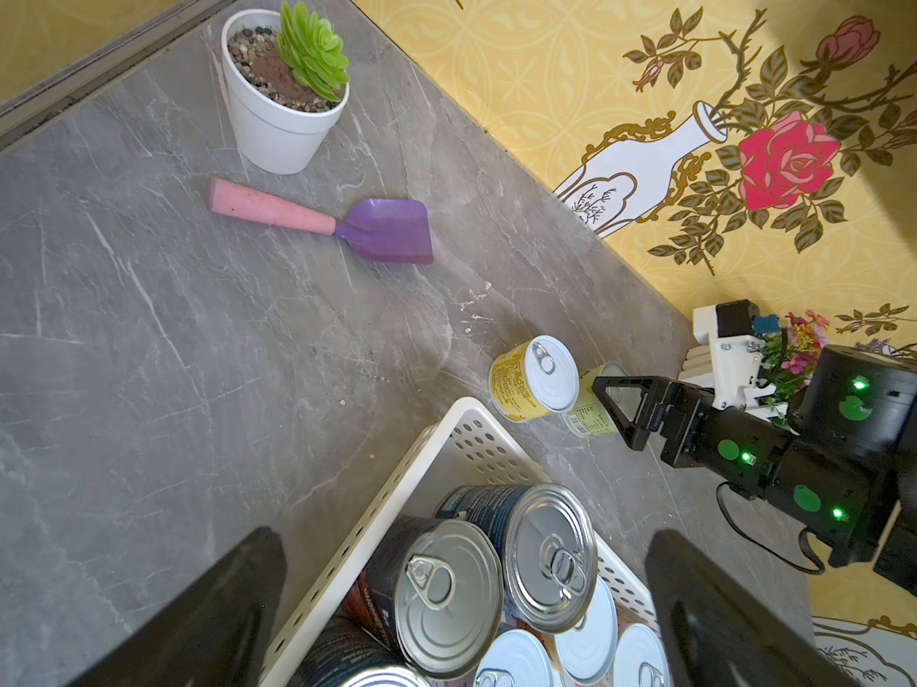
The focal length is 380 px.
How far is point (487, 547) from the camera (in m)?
0.244
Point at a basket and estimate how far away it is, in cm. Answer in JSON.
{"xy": [462, 451], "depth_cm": 35.6}
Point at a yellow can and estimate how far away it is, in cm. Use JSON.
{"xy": [534, 373], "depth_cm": 37.8}
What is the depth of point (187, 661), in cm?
6.8
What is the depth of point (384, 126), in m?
0.456
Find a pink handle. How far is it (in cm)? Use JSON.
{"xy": [236, 201], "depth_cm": 30.5}
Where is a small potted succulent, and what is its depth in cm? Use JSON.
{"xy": [286, 63], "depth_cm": 28.5}
